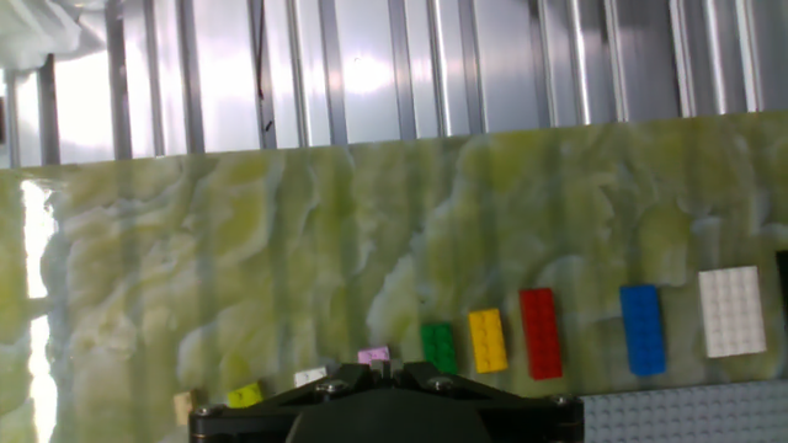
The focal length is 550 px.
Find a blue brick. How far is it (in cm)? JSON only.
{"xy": [638, 295], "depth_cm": 30.6}
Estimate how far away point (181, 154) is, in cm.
31.1
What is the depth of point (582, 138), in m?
0.318
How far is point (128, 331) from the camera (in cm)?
30.5
